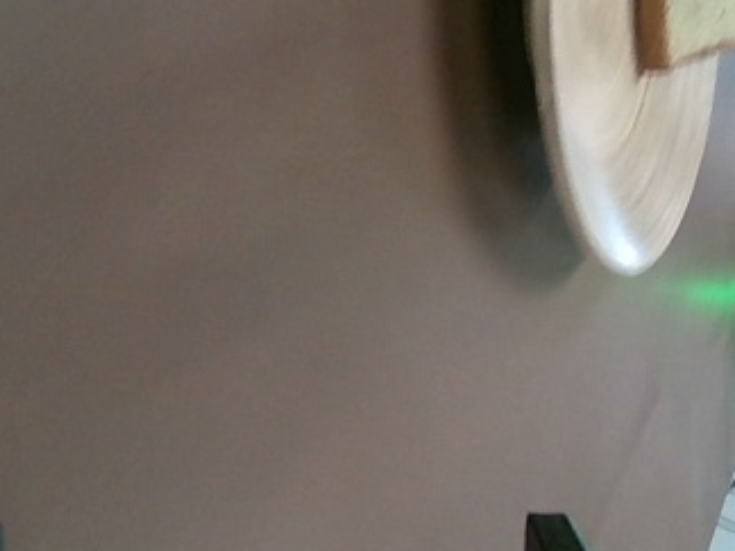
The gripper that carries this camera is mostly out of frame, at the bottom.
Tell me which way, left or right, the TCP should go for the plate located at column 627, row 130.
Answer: right
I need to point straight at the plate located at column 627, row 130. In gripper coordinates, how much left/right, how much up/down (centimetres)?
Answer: 18.1 cm to the right and 7.4 cm up
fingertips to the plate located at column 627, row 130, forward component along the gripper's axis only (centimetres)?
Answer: about 34.2 cm
